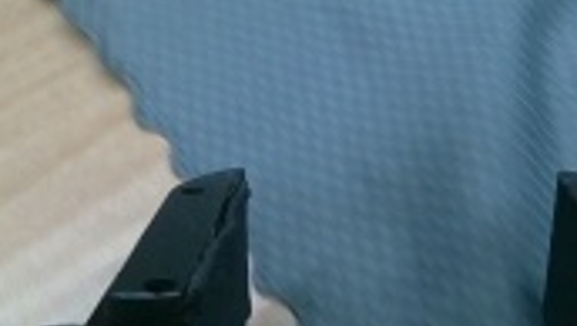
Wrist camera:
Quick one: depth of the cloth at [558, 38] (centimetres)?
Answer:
Approximately 14.2 centimetres.
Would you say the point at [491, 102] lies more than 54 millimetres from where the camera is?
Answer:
Yes.
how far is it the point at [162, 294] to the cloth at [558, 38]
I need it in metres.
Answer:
It comes to 0.103 metres.
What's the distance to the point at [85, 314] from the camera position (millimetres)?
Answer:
119 millimetres.
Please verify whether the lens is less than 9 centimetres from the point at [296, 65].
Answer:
No.
